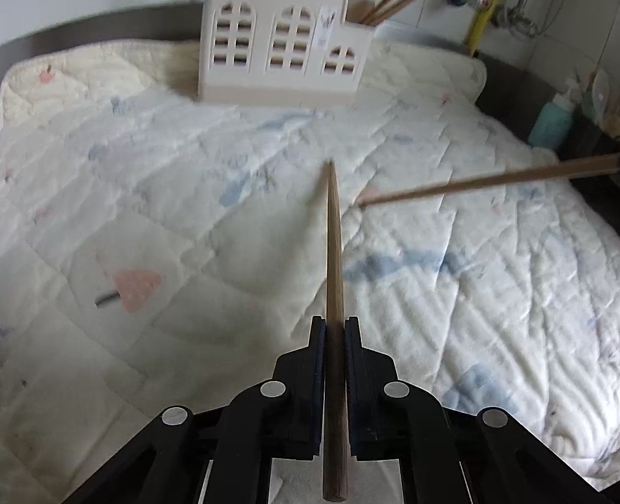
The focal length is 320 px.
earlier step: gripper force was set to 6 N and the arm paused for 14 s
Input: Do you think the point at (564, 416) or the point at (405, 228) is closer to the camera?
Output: That's the point at (564, 416).
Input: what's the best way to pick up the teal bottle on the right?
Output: grip its body, keep it upright
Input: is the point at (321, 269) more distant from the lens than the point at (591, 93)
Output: no
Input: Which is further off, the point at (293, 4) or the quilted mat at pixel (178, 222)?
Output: The point at (293, 4) is the farther one.
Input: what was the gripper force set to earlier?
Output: 6 N
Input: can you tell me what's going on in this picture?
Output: a black gripper is holding a thin wooden stick over a quilted mat, with another stick coming in from the right and a pale holder with cutout windows at the back.
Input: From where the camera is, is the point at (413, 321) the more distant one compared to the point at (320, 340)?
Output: yes
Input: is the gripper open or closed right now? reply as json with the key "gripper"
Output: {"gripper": "closed"}
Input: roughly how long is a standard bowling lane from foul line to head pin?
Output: it's about 18 metres, or 60 feet.
